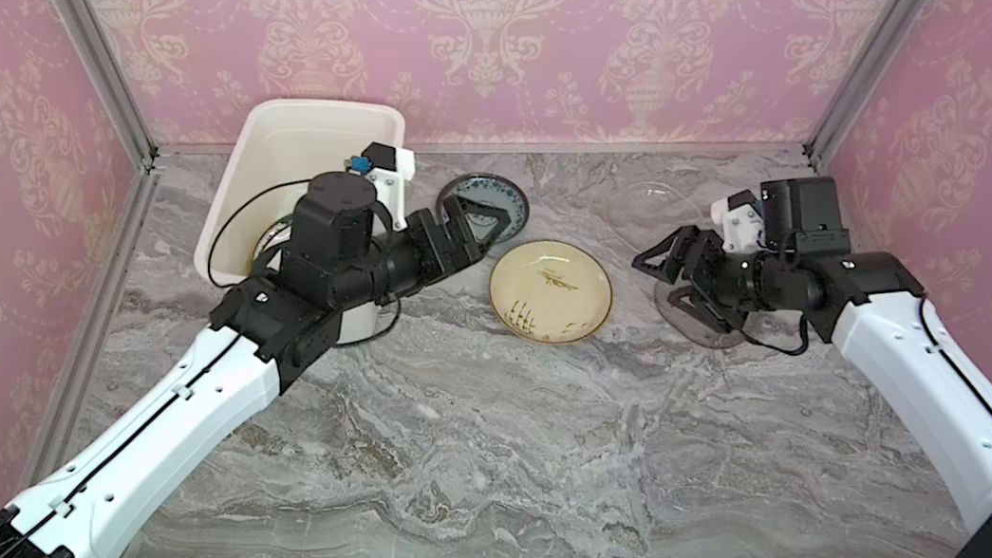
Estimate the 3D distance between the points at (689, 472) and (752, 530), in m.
0.091
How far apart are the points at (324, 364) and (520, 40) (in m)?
0.575
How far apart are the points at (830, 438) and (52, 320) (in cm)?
106.8
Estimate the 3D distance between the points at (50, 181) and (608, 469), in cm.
85.7
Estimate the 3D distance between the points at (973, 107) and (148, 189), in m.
1.243
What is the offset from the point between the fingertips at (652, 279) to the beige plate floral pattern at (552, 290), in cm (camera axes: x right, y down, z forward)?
-8.6, 3.7, 21.5
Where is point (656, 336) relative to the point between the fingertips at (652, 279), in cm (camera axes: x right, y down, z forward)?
5.6, 9.7, 17.2
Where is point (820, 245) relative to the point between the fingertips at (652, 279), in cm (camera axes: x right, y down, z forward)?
9.6, -4.8, -19.2
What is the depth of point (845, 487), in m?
0.869
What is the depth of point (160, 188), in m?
1.207
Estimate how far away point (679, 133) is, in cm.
126.1
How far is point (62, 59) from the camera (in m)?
1.029
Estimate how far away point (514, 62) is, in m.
1.129
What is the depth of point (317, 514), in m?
0.853
